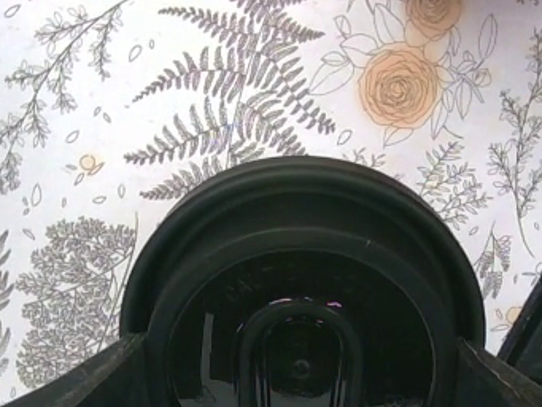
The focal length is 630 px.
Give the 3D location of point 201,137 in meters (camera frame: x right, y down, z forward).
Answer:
(-0.034, -0.032, 0.320)

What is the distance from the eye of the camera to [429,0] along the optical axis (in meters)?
0.306

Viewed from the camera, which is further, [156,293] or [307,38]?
[307,38]

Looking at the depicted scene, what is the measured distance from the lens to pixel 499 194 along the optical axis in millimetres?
321

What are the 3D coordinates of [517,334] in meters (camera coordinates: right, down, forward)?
(0.139, 0.073, 0.337)

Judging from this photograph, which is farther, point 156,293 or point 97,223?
point 97,223

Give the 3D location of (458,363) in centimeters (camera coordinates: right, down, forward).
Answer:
(4.2, 3.5, 13.3)

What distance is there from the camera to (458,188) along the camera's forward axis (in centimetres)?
32.1

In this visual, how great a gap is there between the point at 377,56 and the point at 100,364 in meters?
0.233

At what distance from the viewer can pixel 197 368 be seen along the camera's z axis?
0.448 ft

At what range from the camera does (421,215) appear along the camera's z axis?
0.137 metres

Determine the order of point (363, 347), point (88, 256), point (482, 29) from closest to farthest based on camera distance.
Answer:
point (363, 347) < point (482, 29) < point (88, 256)

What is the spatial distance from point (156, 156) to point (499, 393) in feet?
0.801

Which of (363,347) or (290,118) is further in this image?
(290,118)

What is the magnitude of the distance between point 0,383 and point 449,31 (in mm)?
302

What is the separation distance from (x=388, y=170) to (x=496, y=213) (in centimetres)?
6.2

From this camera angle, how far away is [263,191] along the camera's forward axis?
13.9cm

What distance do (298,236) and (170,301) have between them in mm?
30

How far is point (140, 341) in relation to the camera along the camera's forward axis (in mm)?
138

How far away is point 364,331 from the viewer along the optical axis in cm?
13.2

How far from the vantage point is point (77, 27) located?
0.312 metres

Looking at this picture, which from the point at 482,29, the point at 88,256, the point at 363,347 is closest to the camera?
the point at 363,347
